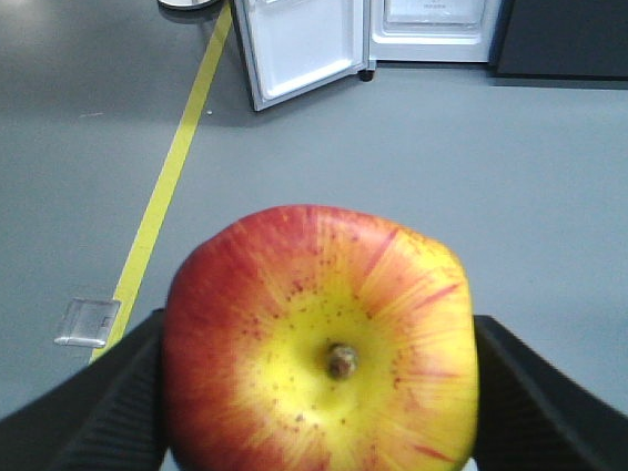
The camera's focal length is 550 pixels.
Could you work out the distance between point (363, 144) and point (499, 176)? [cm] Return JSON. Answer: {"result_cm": 38}
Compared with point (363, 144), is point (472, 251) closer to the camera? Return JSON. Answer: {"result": true}
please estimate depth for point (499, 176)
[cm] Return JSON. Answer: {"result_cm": 143}
